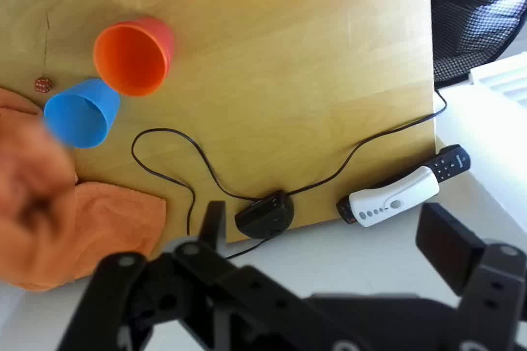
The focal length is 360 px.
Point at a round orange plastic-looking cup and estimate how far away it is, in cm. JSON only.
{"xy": [133, 43], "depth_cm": 45.0}
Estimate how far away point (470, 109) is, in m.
0.71
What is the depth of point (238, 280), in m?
0.09
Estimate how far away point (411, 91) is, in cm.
50.8
